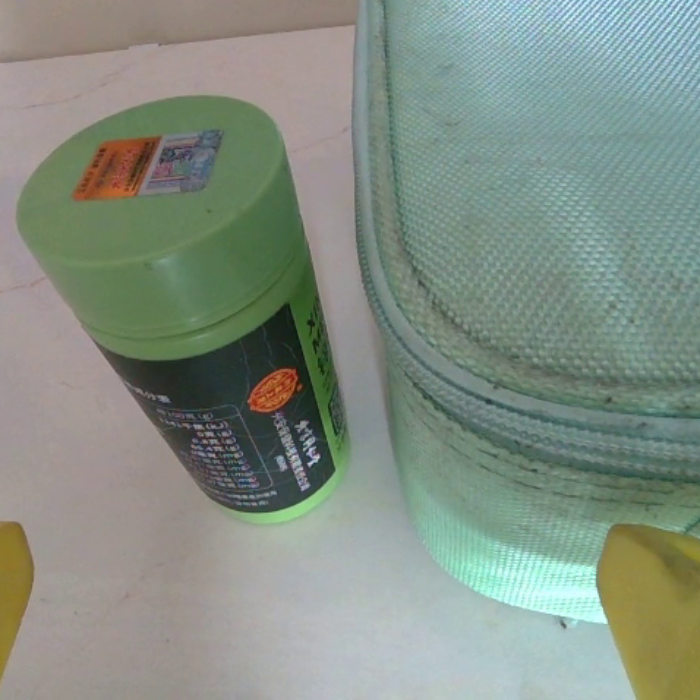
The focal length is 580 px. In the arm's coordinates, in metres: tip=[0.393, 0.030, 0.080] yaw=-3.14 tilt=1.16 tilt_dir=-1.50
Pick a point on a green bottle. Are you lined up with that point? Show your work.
Green bottle: pixel (199, 290)
Going straight down, the gripper lands at: (352, 645)
Error right in the picture ≈ -0.014 m
Error up in the picture ≈ 0.034 m
Picture right, in the arm's axes = (cos(yaw), sin(yaw)) = (cos(-3.14), sin(-3.14)) = (-1.000, -0.002)
Picture up, in the arm's axes = (-sin(yaw), cos(yaw)) = (0.002, -1.000)
Move = error right × picture right + error up × picture up = -0.014 × (-1.000, -0.002) + 0.034 × (0.002, -1.000) = (0.014, -0.034) m
Target = tip + move = (0.393, 0.030) + (0.014, -0.034) = (0.407, -0.004) m
Length of the move = √(0.014² + (-0.034)²) = 0.037 m
Lined up (within 0.02 m)? 0.037 ≥ 0.02, so no
